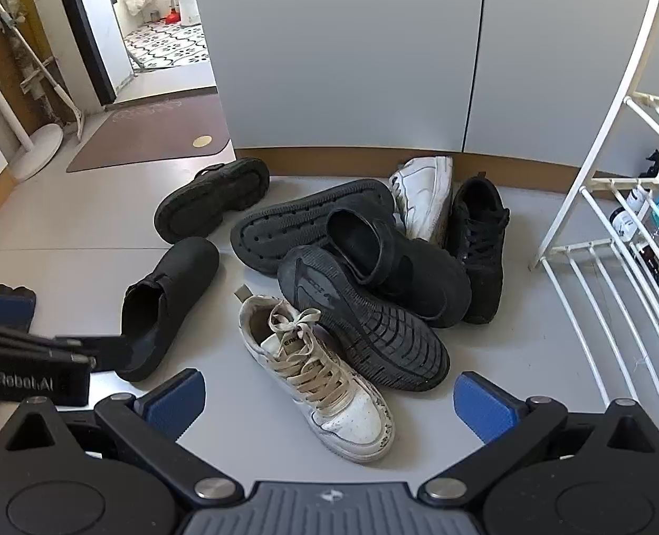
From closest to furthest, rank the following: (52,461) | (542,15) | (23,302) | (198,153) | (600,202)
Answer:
1. (52,461)
2. (542,15)
3. (23,302)
4. (600,202)
5. (198,153)

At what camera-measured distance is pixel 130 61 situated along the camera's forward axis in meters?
1.34

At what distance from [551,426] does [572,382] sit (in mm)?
591

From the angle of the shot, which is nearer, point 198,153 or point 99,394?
point 99,394

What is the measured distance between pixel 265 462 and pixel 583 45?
2.862 ft

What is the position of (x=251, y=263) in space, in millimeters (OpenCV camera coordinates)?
(-139, -7, 683)

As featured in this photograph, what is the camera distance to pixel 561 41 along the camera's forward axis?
0.51 meters

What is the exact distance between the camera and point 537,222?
746 mm

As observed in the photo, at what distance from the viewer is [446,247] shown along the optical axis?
662 millimetres

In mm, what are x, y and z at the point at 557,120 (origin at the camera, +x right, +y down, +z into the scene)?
(449, -297, 635)

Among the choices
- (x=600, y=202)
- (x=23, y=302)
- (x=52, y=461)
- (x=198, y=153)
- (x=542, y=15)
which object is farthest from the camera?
(x=198, y=153)

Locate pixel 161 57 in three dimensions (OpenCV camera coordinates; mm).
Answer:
(-832, -1045, 1592)

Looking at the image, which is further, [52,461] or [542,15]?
[542,15]

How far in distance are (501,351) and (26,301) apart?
3.169ft

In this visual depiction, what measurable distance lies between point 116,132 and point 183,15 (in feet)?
4.64

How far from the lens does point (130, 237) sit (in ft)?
2.63

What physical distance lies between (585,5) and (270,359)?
0.77 metres

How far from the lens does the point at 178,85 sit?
1.24 metres

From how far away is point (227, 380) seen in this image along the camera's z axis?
0.58 meters

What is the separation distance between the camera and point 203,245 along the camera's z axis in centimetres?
68.4

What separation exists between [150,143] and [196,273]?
0.63 meters

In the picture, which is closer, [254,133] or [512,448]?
[512,448]

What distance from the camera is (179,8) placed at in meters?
1.92
